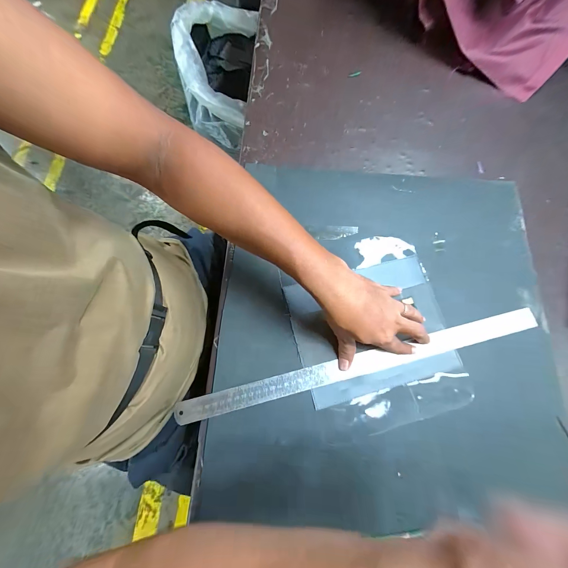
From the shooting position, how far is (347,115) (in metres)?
0.49

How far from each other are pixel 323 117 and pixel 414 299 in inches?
14.91

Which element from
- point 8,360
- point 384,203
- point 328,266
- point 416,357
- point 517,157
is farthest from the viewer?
point 517,157

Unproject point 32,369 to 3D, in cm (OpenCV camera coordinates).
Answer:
(-19.0, 6.5, 19.3)

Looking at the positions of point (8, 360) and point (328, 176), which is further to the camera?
point (328, 176)

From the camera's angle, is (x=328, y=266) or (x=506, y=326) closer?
(x=328, y=266)

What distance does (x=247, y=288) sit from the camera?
1.310 feet

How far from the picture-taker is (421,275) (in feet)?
1.31

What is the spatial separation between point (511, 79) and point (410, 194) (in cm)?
34.0

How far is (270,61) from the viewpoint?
52.6 cm

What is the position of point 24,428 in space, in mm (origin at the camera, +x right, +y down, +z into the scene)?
(-195, 109, 191)

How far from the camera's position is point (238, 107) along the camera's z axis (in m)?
0.89

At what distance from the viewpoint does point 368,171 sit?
0.45 meters

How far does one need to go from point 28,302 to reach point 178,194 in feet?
0.53

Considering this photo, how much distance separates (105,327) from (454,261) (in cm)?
48.4

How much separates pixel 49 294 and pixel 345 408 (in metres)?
0.34

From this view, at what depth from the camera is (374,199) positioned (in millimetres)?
437

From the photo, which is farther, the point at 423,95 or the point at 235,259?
the point at 423,95

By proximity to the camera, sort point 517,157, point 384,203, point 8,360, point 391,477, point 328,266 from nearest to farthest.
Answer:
point 8,360
point 328,266
point 391,477
point 384,203
point 517,157

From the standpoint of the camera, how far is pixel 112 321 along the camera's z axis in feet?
0.84

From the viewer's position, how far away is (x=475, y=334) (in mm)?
375

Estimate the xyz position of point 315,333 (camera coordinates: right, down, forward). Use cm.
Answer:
(4.6, 7.2, 37.3)

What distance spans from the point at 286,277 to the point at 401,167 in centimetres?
29.4
